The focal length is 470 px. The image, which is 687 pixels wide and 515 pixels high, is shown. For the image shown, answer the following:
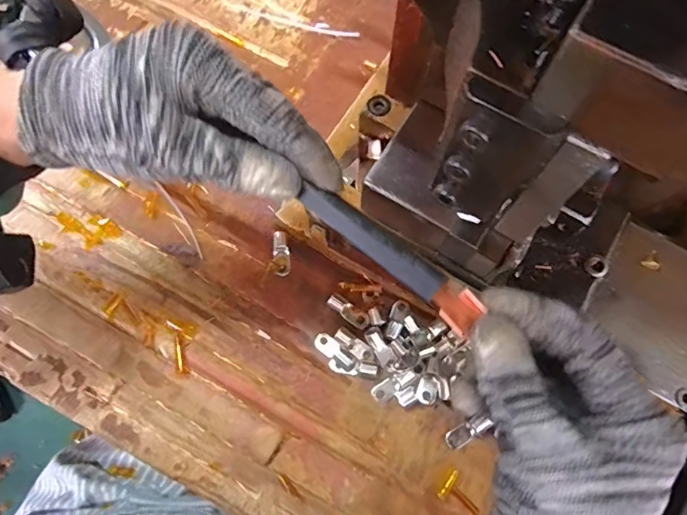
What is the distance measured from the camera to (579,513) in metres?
0.16

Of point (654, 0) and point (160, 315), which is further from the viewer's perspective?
point (160, 315)

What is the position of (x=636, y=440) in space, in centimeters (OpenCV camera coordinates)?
(10.4, 6.5, 16.4)

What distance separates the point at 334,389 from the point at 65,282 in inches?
8.41

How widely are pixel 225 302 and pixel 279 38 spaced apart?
0.775 ft

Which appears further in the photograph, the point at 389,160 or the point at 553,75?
the point at 389,160

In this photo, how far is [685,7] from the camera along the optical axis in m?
0.11

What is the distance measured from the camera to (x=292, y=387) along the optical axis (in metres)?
0.32

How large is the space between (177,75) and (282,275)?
7.15 inches

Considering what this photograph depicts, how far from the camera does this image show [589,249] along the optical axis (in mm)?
258

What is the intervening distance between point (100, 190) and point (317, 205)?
0.24m

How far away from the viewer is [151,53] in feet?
0.61

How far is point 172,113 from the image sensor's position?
191mm

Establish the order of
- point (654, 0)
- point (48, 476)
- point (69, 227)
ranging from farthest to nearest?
point (48, 476) > point (69, 227) > point (654, 0)

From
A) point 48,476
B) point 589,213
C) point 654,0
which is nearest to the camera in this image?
point 654,0

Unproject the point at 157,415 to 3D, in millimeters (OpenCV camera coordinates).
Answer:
(-127, 107, 313)

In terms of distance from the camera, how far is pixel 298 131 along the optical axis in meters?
0.20

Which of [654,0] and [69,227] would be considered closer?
[654,0]

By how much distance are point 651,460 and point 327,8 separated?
16.35 inches

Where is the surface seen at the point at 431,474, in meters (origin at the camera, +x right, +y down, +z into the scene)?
(0.058, 0.144, 0.304)

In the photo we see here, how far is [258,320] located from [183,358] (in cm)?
5.8

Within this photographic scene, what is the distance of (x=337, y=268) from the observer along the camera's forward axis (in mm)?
351

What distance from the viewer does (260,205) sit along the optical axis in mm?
366
